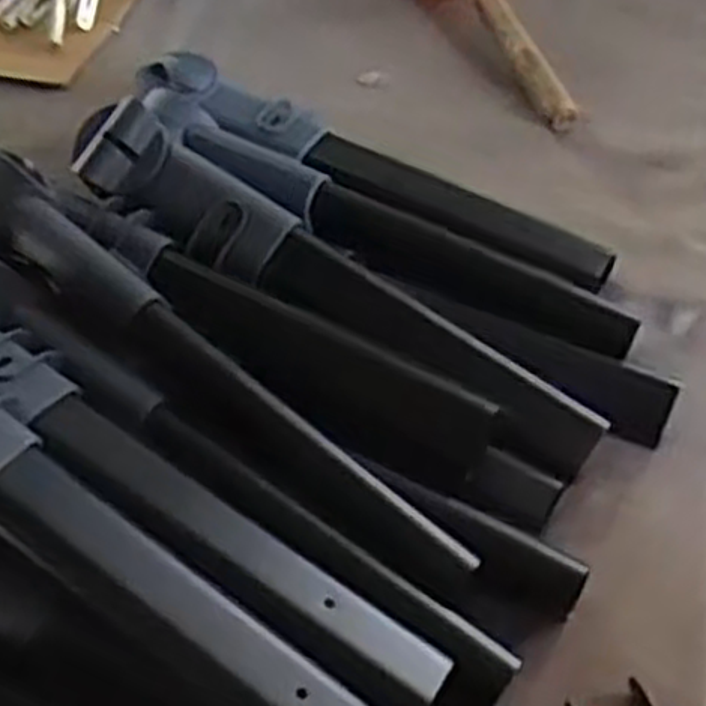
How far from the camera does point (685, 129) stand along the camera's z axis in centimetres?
84.9

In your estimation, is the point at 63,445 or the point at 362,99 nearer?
the point at 63,445

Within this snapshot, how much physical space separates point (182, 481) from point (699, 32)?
63.5cm

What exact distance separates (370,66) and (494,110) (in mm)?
118

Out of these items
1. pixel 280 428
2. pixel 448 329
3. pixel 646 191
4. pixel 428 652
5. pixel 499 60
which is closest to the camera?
pixel 428 652

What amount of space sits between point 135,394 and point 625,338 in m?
0.312

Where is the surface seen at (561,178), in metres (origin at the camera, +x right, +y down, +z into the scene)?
(0.156, -0.131, 0.813)

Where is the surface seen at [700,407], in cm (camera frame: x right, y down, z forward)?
(22.0, 3.4, 70.2)

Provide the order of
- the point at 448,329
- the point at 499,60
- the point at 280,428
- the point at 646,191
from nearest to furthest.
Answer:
the point at 280,428, the point at 448,329, the point at 646,191, the point at 499,60

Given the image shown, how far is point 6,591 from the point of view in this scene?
1.627ft

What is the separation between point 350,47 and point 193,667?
0.603 m

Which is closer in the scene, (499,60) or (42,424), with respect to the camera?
(42,424)

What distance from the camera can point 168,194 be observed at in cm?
70.7

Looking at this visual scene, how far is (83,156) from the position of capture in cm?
69.5

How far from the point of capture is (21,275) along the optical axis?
0.630 m

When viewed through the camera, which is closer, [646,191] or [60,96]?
[646,191]

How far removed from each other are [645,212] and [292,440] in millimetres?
348

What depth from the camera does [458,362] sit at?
2.220 feet

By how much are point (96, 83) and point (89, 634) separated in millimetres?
567

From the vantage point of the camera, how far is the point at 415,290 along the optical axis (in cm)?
72.0

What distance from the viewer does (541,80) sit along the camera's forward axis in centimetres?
87.5

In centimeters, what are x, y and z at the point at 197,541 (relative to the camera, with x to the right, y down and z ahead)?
(-7.6, 9.2, 53.0)

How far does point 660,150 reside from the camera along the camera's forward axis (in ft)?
2.734
